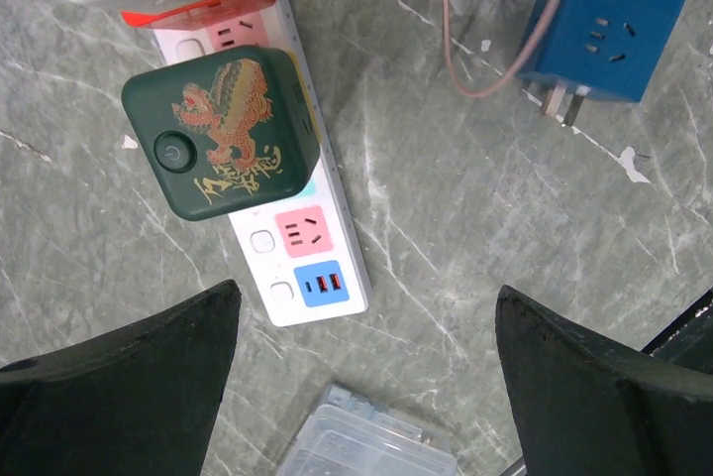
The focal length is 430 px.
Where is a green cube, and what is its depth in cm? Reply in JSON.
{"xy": [218, 111], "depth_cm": 15.2}
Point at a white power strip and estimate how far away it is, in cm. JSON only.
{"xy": [297, 237], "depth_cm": 30.0}
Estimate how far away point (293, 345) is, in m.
0.377
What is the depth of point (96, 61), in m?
0.288
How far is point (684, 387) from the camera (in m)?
0.065
